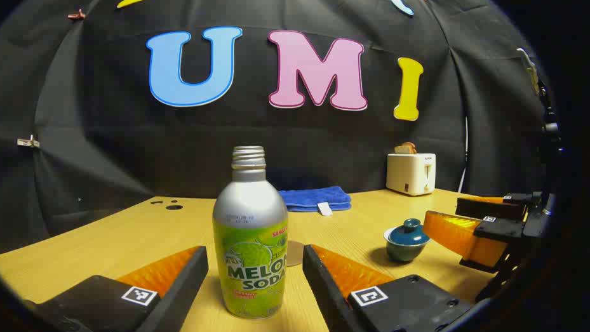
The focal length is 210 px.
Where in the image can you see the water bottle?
[250, 240]

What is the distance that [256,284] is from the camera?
0.463ft

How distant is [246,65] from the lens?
0.527 metres

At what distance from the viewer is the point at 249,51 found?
51.6 centimetres

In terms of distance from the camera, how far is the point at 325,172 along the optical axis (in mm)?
700

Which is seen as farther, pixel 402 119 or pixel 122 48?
pixel 402 119

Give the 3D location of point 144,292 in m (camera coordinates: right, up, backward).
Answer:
(-0.063, -0.069, -0.056)

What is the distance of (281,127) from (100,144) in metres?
0.626

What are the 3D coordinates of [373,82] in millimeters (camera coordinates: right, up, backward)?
(306, 336, -655)

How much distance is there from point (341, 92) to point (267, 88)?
0.250 m

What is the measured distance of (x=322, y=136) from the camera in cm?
65.9

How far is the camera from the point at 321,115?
63.6 centimetres

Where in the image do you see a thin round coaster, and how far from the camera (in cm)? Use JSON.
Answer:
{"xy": [295, 253], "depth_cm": 31.7}

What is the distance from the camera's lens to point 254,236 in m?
0.134

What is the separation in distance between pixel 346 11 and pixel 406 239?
83.6 cm

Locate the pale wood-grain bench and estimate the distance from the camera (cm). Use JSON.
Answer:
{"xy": [117, 235], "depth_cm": 26.7}

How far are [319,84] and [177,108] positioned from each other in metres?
0.452

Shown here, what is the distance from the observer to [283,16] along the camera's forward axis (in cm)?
50.0

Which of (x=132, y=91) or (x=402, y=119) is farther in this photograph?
(x=402, y=119)

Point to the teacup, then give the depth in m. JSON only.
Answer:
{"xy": [406, 240], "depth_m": 0.239}
